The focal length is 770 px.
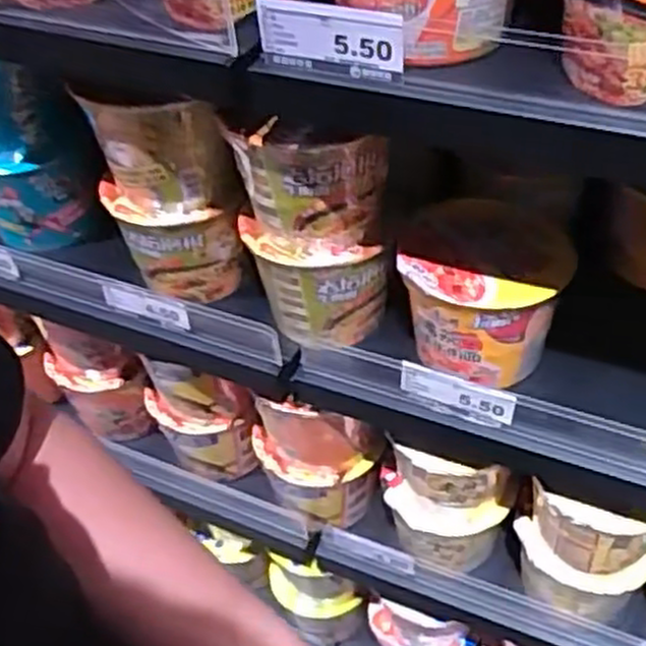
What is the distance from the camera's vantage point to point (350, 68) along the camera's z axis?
1.490 ft

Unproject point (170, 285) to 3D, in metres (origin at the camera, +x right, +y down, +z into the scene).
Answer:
(-0.136, -0.034, 0.701)

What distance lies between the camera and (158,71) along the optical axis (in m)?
0.49

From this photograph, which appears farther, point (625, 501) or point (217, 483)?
point (217, 483)

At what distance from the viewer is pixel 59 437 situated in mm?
471

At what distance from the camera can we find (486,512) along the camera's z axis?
719 mm

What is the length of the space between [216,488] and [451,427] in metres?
0.34

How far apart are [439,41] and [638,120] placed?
12.2cm

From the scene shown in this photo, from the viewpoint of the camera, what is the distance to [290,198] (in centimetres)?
56.3

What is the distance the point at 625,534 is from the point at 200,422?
427mm

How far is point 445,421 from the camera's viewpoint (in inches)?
23.85

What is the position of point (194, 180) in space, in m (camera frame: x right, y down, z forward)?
(-0.103, -0.116, 0.630)

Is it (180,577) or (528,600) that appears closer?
(180,577)

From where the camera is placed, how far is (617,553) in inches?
24.40

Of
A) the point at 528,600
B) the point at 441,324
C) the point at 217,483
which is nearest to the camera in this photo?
the point at 441,324

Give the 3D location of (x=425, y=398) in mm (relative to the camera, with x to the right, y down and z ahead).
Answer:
(82, 60, 611)

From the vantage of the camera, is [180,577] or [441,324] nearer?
[180,577]

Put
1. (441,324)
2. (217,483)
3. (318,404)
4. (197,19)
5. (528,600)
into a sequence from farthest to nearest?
(217,483) → (528,600) → (318,404) → (441,324) → (197,19)

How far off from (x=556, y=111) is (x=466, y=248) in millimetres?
194

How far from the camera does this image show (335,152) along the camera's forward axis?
1.703 feet

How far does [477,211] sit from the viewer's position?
0.62 m

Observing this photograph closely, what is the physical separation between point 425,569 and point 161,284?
0.38 m

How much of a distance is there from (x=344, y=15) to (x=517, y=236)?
0.777 ft
